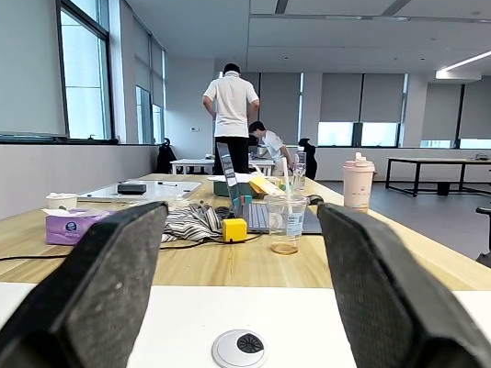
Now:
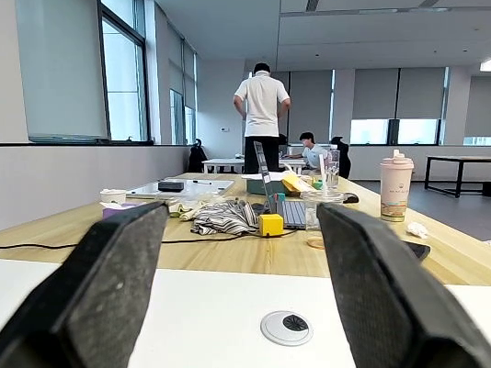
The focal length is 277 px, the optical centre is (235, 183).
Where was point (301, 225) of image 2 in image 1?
[265, 229]
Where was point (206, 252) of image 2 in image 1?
[163, 262]
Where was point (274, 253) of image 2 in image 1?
[236, 261]
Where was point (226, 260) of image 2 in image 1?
[183, 270]
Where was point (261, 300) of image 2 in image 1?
[216, 317]
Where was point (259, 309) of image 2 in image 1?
[213, 329]
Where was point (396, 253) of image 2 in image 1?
on the gripper
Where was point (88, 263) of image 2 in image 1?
on the gripper
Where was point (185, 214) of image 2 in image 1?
hidden
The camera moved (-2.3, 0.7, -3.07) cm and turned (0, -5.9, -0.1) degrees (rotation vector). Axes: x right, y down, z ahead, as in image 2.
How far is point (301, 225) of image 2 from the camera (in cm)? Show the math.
Match in image 1: (265, 229)
Lens distortion: small
Without the rotation = (265, 229) rotated by (0, 5.9, 0.1) degrees = (294, 230)
Parallax in x = 294 - 301 = -7 px, too small to triangulate
Depth: about 66.8 cm
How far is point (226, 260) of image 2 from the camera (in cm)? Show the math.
Match in image 1: (183, 270)
Lens distortion: small
Without the rotation = (183, 270) rotated by (0, 5.9, 0.1) degrees = (212, 269)
Parallax in x = 212 - 226 = -14 px
Pixels from centre = 212 - 235 = -23 px
Depth = (focal length * move right - pixels from centre * move ahead) / parallax = (277 * (-2.3) - (-23) * (-3.07)) / (-14) = (-637.1 - 70.61) / (-14) = -707.71 / (-14) = 50.6 cm
